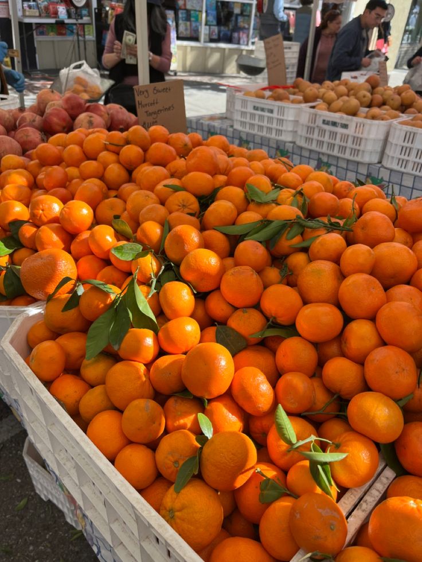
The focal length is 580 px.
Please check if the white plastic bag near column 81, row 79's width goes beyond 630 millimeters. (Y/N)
N
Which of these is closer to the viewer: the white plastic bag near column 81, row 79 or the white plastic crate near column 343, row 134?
the white plastic crate
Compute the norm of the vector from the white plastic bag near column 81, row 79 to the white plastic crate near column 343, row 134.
73.4 inches
